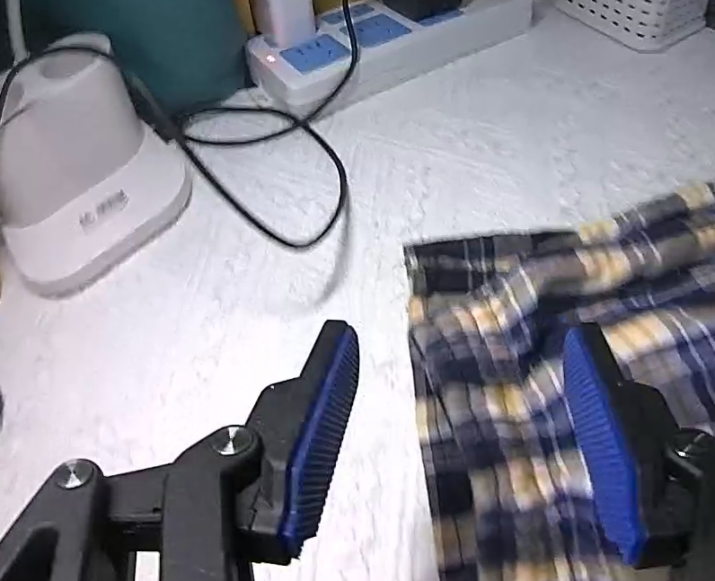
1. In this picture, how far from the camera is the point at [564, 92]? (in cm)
The point at [564, 92] sits about 29.3 cm away.
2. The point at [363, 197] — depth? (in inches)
Roughly 10.1 in from the viewpoint.
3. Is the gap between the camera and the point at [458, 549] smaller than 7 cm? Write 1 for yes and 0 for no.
0
